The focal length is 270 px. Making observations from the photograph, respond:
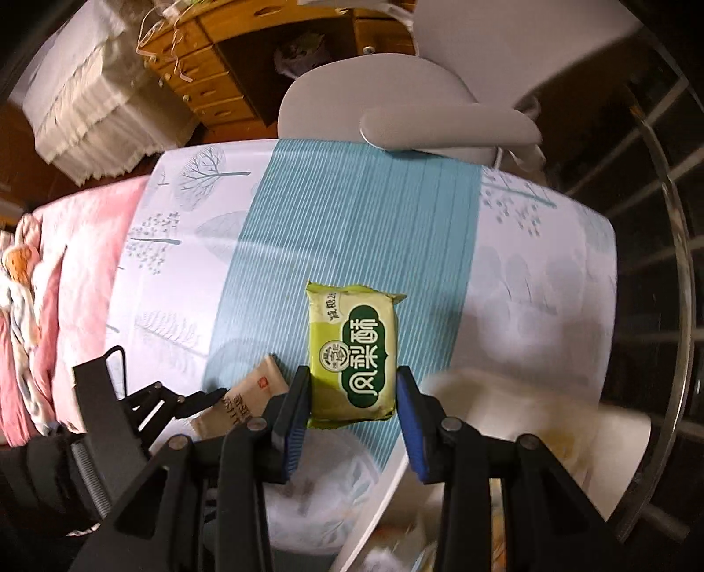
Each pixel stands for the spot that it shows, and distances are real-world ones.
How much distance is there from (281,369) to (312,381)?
5.46 inches

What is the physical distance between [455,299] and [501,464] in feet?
0.591

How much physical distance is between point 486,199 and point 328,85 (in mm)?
540

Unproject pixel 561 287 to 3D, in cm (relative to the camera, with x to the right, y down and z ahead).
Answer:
(21.0, -1.6, 21.4)

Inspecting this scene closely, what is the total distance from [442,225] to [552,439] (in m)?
0.250

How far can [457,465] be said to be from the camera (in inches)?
2.33

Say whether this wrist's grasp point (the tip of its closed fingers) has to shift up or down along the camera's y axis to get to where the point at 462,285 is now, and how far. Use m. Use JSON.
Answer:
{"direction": "up", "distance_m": 0.053}

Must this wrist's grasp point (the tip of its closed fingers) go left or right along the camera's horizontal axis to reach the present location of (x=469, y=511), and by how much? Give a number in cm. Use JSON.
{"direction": "right", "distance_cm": 2.5}

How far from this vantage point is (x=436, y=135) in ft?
0.729

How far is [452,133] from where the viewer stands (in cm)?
22.2

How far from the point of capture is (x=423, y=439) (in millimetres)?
73

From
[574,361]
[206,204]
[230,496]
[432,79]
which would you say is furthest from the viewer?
[432,79]

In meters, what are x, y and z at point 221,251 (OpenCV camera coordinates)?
(-0.143, -0.056, 0.263)

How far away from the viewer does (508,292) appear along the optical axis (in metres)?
0.222

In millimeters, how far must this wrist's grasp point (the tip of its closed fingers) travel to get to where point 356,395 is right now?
18

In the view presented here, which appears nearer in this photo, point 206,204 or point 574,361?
point 574,361

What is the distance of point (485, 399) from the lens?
0.697 ft

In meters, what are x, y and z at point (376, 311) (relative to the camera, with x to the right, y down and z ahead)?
(0.010, 0.004, 0.119)

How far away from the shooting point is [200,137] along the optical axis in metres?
1.059

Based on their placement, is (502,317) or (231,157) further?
(231,157)

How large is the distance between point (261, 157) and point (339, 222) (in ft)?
0.443

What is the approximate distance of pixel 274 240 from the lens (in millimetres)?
256

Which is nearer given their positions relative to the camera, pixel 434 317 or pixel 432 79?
pixel 434 317

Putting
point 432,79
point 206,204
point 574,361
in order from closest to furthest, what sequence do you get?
point 574,361, point 206,204, point 432,79

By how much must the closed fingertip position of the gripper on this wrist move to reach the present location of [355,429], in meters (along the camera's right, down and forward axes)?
(0.000, 0.077, 0.097)

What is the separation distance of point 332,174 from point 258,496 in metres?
0.273

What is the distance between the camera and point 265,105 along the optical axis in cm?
93.9
